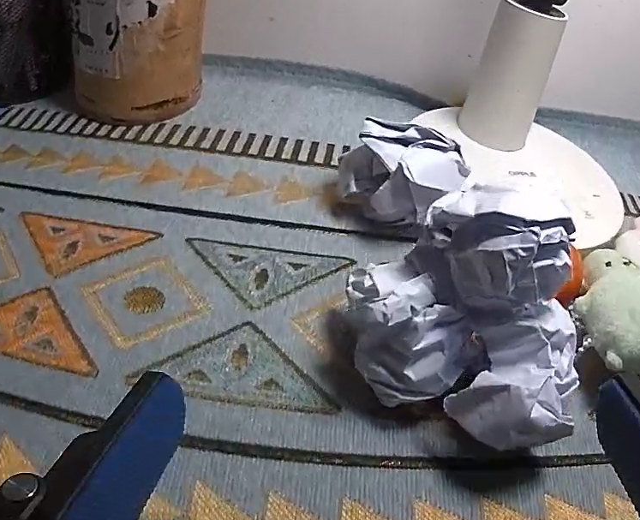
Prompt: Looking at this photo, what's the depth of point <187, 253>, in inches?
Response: 10.2 inches

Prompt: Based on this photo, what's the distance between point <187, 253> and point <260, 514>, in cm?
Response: 13.5 centimetres

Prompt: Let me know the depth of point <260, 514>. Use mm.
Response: 170 millimetres

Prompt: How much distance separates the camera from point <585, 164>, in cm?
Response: 34.1 centimetres

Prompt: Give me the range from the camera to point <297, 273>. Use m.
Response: 0.257 metres

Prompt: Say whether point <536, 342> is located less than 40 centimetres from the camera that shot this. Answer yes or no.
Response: yes

